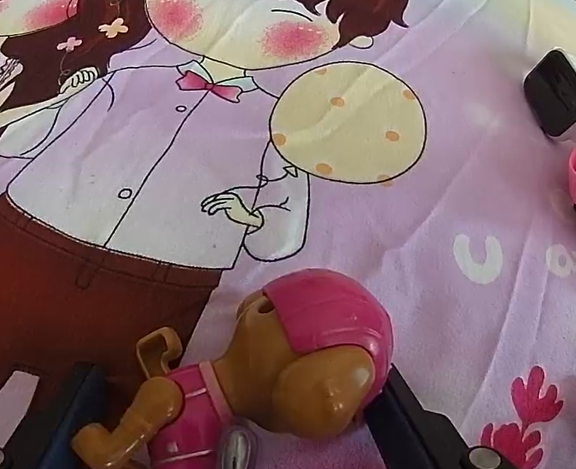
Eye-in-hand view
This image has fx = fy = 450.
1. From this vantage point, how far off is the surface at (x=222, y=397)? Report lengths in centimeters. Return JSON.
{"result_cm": 8.9}
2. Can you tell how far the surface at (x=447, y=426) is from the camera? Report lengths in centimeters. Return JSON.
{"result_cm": 8.5}
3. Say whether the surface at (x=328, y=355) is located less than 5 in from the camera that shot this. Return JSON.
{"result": true}
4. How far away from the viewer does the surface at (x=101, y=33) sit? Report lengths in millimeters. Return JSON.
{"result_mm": 174}
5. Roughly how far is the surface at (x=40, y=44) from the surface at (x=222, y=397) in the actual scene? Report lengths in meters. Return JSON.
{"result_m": 0.175}
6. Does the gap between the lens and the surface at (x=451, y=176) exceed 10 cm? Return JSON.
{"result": true}
